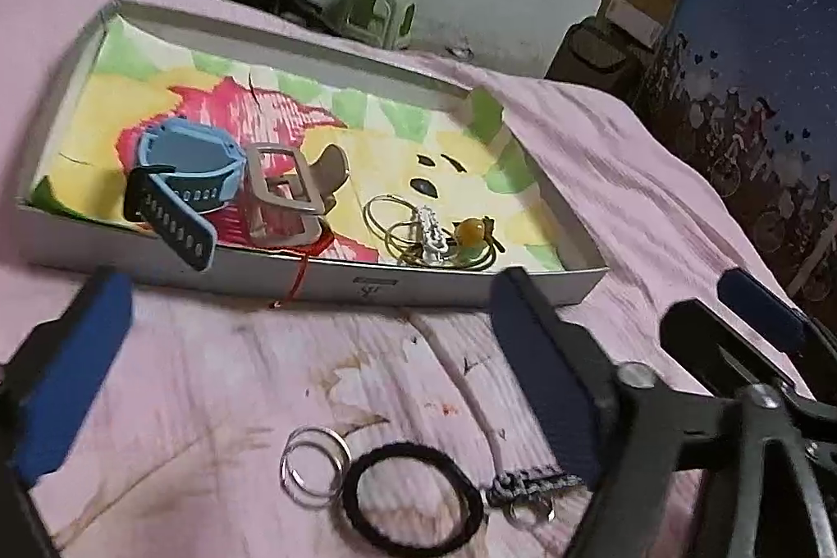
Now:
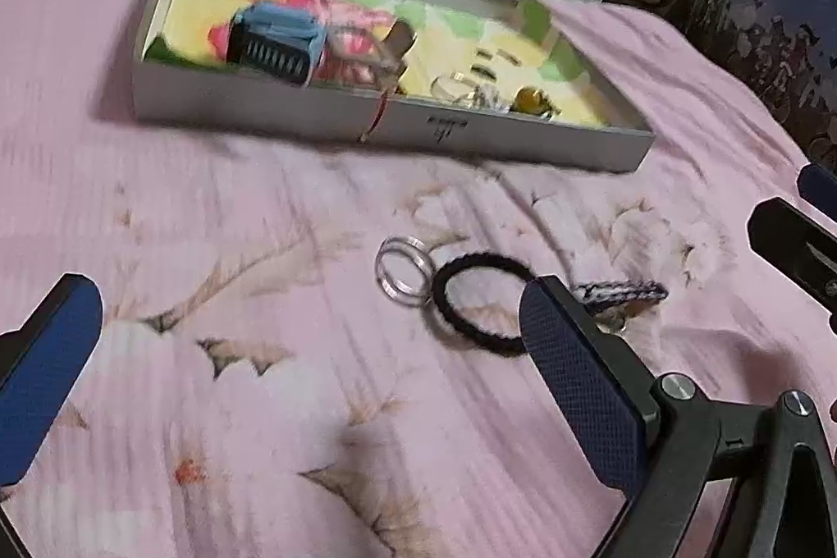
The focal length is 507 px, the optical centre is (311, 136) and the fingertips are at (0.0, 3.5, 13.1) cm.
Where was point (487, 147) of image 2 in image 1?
[419, 300]
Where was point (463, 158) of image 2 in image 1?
[390, 312]
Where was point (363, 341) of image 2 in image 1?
out of view
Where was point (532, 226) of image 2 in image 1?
[461, 402]
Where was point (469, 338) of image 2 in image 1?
[379, 547]
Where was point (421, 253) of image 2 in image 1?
[333, 443]
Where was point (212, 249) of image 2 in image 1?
[97, 461]
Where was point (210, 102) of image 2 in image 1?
[106, 256]
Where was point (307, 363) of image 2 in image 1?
out of view
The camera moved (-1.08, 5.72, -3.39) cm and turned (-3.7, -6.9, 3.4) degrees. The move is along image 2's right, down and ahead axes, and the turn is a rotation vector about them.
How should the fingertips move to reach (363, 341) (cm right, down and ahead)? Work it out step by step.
Match in image 1: out of view, so can't triangulate
Depth ≈ 16.3 cm
Right of the camera ≈ 1.8 cm
Down from the camera ≈ 7.0 cm
Offset = (right, down, depth) − fingertips = (1.8, 7.0, 16.3) − (0.0, 3.5, 13.1) = (1.8, 3.5, 3.2) cm
Between the fingers? no
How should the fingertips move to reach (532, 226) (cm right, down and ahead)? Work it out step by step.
Match in image 1: (461, 402)
Lens distortion: too large to triangulate
Depth ≈ 22.8 cm
Right of the camera ≈ 10.8 cm
Down from the camera ≈ 4.4 cm
Offset = (right, down, depth) − fingertips = (10.8, 4.4, 22.8) − (0.0, 3.5, 13.1) = (10.8, 0.9, 9.7) cm
Between the fingers? no
